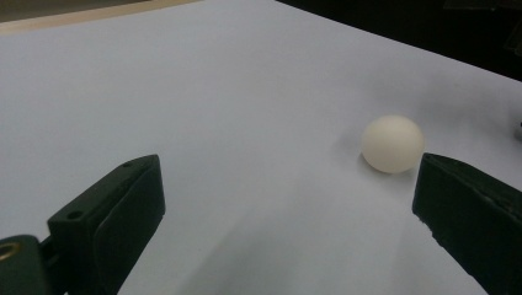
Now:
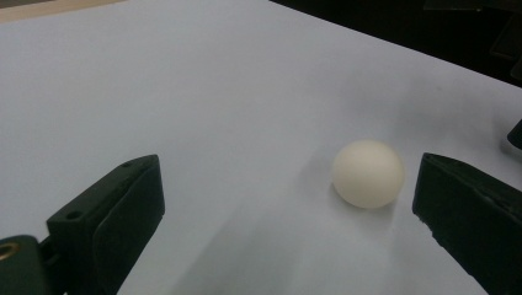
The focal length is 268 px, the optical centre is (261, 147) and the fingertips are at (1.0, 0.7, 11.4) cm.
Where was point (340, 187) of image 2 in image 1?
[368, 156]
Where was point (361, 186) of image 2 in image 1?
[387, 152]
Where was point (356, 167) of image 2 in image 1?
[383, 136]
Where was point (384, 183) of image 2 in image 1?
[407, 152]
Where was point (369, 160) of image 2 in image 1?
[395, 130]
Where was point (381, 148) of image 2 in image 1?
[405, 122]
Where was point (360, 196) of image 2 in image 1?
[386, 160]
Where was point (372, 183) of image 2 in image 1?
[397, 150]
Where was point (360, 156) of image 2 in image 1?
[386, 129]
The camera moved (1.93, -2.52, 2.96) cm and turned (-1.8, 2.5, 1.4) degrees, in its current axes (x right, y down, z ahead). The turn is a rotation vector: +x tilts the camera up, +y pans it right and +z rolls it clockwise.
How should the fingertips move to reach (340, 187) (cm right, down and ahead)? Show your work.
Same point in image 1: (368, 156)
Lens distortion: small
With the camera's turn undone = (368, 156) rotated by (1.8, -2.5, -1.4) degrees = (355, 145)
Parallax in y = 145 - 187 = -42 px
Pixels from centre = 145 - 147 = -2 px
Depth = (focal length * move down - pixels from centre * move ahead) / parallax = (268 * (-2.52) - (-2) * 2.96) / (-42) = (-675.36 - (-5.92)) / (-42) = -669.44 / (-42) = 15.9 cm
Right of the camera = (x - centre x) * depth / focal length = (340 - 261) * 15.9 / 268 = 4.7 cm
Down from the camera = (y - centre y) * depth / focal length = (187 - 147) * 15.9 / 268 = 2.4 cm
Offset = (right, down, depth) - fingertips = (4.7, 2.4, 15.9) - (1.0, 0.7, 11.4) = (3.7, 1.7, 4.5) cm
Between the fingers? no
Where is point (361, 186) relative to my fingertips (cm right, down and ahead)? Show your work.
Same point in image 1: (387, 152)
Lens distortion: small
With the camera's turn undone = (387, 152) rotated by (1.8, -2.5, -1.4) degrees = (373, 141)
Parallax in y = 141 - 186 = -45 px
Pixels from centre = 141 - 147 = -6 px
Depth = (focal length * move down - pixels from centre * move ahead) / parallax = (268 * (-2.52) - (-6) * 2.96) / (-45) = (-675.36 - (-17.76)) / (-45) = -657.6 / (-45) = 14.6 cm
Right of the camera = (x - centre x) * depth / focal length = (361 - 261) * 14.6 / 268 = 5.4 cm
Down from the camera = (y - centre y) * depth / focal length = (186 - 147) * 14.6 / 268 = 2.1 cm
Offset = (right, down, depth) - fingertips = (5.4, 2.1, 14.6) - (1.0, 0.7, 11.4) = (4.4, 1.4, 3.2) cm
Between the fingers? no
